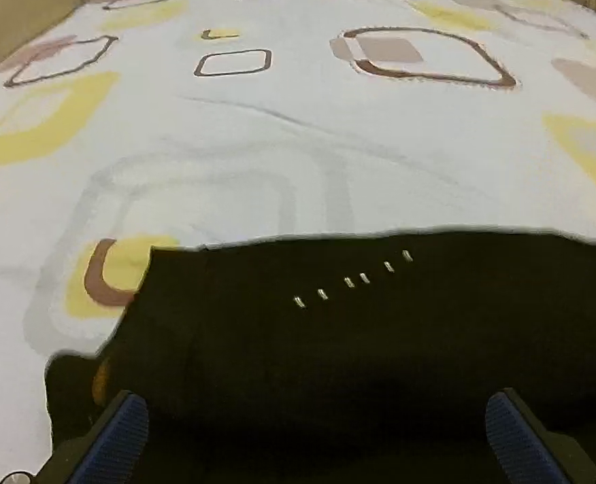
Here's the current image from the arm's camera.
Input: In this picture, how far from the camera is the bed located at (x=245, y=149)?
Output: 0.380 m
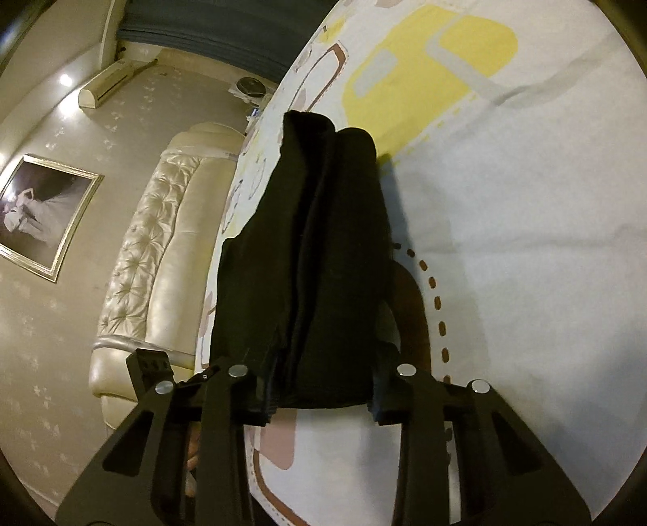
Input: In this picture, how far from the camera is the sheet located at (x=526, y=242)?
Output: 0.069 m
